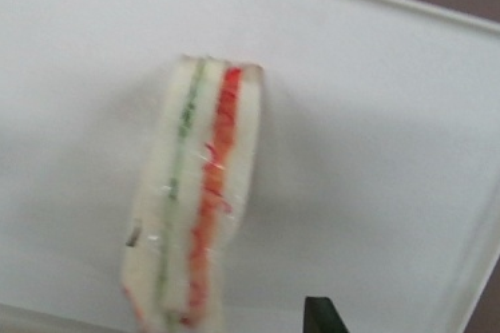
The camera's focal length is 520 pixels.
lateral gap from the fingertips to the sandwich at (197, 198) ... right: 1.4 cm
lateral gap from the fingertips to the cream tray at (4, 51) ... left: 9.5 cm
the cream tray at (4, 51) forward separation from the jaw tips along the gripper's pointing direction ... 14.8 cm
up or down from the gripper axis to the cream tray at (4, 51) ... up
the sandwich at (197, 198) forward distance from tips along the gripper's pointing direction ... 9.6 cm
